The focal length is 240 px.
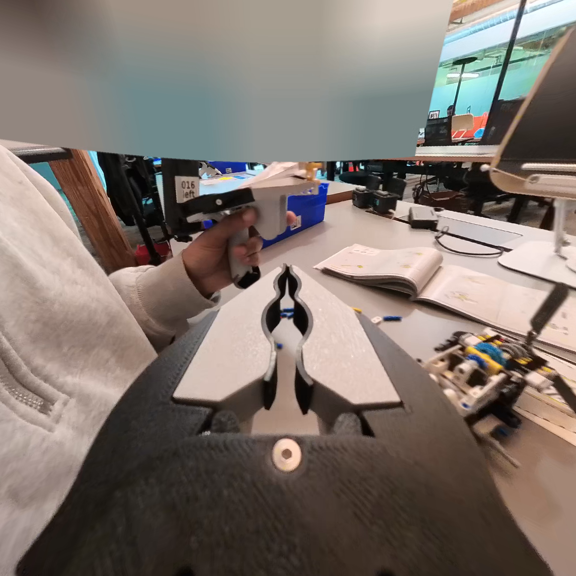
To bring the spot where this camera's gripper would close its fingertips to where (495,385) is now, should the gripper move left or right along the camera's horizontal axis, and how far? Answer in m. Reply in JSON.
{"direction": "right", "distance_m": 0.148}

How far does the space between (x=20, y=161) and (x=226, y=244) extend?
0.682 ft

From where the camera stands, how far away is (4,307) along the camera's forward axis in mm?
155

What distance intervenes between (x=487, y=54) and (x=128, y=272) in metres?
6.993

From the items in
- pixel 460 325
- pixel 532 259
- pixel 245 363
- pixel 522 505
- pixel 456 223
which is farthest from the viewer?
pixel 456 223

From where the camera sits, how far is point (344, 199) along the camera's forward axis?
3.058 ft

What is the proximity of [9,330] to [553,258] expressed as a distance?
694 millimetres

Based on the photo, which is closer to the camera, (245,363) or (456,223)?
(245,363)

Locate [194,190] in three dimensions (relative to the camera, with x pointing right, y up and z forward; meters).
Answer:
(-0.119, 0.123, 0.307)

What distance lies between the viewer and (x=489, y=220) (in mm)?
610

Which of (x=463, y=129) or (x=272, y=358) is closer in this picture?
(x=272, y=358)

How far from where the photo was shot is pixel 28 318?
0.545ft

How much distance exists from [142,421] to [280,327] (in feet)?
0.898

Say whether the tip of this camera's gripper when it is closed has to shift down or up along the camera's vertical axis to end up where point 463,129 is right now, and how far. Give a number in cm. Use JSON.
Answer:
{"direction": "up", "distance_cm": 237.9}

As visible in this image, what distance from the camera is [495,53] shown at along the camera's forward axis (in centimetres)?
432.0

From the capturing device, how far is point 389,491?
0.045 meters

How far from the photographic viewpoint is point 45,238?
20.3 centimetres

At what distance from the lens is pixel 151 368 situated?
72mm

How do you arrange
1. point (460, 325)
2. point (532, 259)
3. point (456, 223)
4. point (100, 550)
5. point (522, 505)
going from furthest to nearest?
point (456, 223) → point (532, 259) → point (460, 325) → point (522, 505) → point (100, 550)

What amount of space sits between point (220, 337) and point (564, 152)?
1.644ft

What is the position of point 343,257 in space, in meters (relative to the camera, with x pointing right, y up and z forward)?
(0.110, 0.059, 0.477)

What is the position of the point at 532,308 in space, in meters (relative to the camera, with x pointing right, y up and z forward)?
(0.323, -0.027, 0.319)

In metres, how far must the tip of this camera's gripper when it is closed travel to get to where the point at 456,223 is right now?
0.644

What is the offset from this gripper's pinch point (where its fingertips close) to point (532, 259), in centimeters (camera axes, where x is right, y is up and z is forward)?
(42.7, 3.5, 26.9)

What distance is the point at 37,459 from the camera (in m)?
0.137

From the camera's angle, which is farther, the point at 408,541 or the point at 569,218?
the point at 569,218

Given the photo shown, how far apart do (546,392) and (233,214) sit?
1.156 feet
